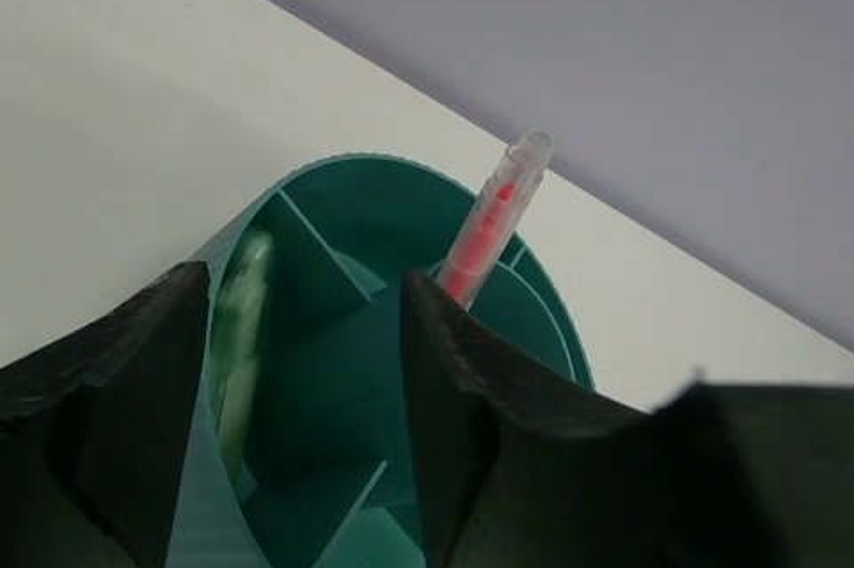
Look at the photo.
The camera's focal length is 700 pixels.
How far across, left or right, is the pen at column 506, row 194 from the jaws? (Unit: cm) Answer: 4.6 cm right
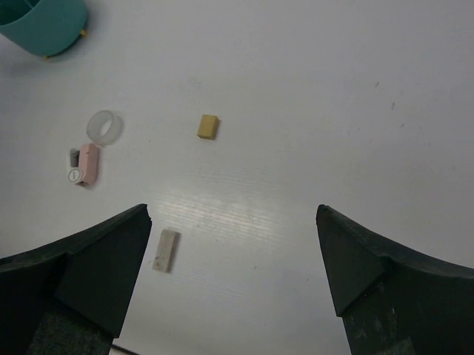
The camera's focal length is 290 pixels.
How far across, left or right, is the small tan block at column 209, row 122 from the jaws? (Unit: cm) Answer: 4.3 cm left
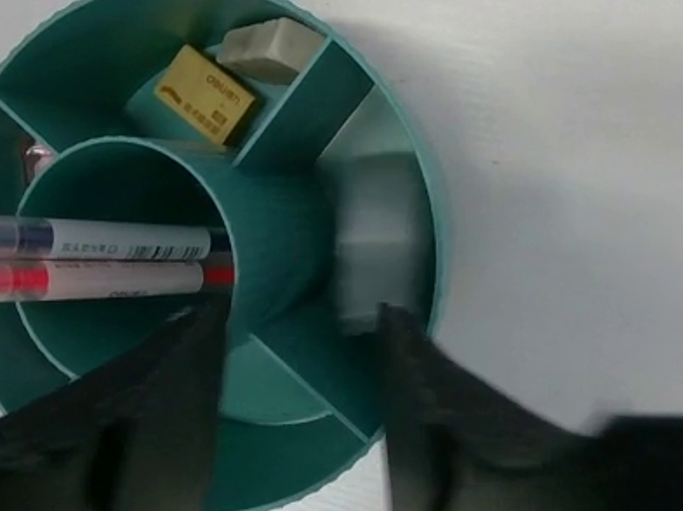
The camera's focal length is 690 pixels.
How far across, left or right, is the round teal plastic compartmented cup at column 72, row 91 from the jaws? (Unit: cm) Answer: 7.7 cm left
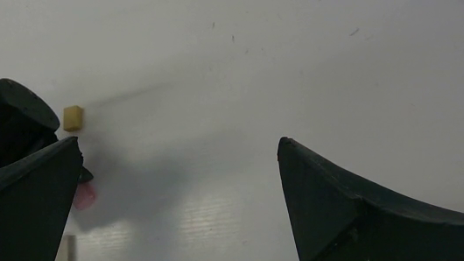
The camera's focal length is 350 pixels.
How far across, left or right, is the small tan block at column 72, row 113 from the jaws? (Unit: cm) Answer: 16.0 cm left
